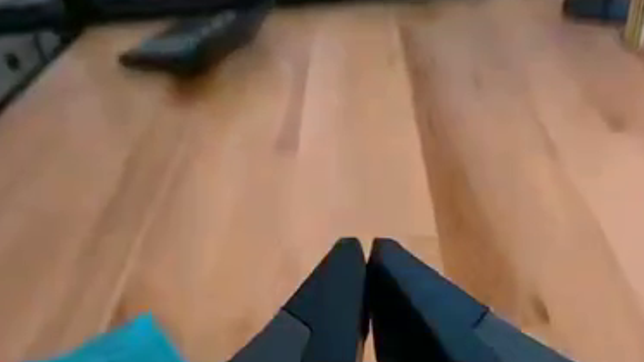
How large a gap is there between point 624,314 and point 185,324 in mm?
229

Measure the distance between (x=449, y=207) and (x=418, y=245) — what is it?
0.041 metres

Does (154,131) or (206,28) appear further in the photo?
(206,28)

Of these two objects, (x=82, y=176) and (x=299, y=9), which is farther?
(x=299, y=9)

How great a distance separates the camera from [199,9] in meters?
0.716

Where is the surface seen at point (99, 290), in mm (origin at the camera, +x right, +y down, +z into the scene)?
(-134, 66, 338)

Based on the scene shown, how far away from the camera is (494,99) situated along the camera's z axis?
46.4cm

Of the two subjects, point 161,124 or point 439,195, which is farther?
point 161,124

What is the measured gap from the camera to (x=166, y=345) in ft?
0.961

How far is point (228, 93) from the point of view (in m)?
0.531

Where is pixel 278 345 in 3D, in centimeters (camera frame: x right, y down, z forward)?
(-0.5, 1.9, 6.5)

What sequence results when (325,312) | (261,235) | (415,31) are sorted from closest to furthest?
(325,312), (261,235), (415,31)

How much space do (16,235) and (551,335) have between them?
34.9 centimetres

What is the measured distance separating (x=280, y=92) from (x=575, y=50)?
0.281 metres

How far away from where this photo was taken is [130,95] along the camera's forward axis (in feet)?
1.815

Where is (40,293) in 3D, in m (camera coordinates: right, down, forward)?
(-0.171, 0.069, 0.341)

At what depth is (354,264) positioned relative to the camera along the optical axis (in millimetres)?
90

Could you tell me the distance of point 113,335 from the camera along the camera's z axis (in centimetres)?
30.3

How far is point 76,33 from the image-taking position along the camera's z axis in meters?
0.736

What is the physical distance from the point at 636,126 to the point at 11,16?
75.9 cm

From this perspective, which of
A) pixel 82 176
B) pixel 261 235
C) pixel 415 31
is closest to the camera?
pixel 261 235

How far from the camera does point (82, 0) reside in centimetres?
72.4

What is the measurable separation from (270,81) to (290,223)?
21.6 centimetres
